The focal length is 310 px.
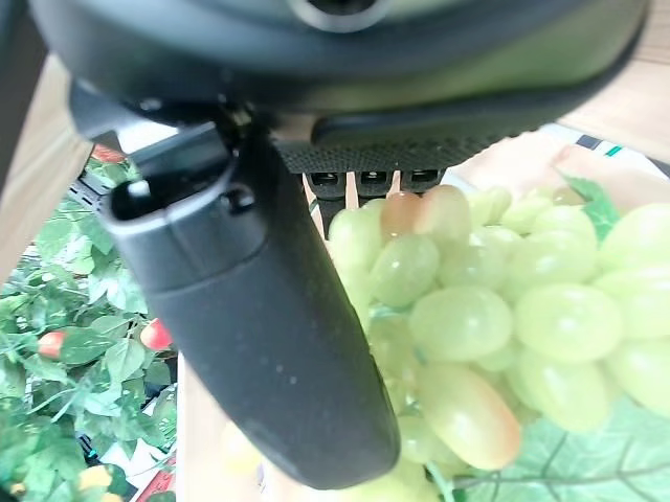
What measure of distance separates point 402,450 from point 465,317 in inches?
2.45

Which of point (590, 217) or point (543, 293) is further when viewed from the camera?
point (590, 217)

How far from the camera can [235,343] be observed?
0.064m

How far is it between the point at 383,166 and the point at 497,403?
0.290 feet

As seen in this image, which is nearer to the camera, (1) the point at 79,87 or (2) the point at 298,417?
(1) the point at 79,87

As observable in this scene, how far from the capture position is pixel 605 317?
3.73 inches

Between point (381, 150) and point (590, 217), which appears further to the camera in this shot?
point (590, 217)

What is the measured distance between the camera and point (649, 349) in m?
0.096

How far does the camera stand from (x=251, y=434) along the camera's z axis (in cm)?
7.9

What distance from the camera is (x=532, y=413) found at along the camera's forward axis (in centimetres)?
11.9

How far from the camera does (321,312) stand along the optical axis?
0.225 feet

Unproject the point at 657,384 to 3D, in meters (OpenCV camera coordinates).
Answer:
(0.100, 0.038, 0.094)

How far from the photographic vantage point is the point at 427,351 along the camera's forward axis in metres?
0.110

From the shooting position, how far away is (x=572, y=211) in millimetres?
130

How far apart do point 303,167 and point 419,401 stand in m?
0.091

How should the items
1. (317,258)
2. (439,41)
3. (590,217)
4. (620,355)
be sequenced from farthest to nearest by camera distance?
1. (590,217)
2. (620,355)
3. (317,258)
4. (439,41)

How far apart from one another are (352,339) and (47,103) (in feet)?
0.520

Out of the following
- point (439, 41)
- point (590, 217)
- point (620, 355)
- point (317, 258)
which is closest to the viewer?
point (439, 41)

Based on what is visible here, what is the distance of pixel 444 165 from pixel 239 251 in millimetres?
57

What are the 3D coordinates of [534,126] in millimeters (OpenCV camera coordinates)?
(37, -25, 58)

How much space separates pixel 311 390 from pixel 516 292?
0.260ft

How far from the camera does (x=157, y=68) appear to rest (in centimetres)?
4.8

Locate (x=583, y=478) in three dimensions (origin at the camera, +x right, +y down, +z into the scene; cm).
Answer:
(12.3, 10.6, 15.1)
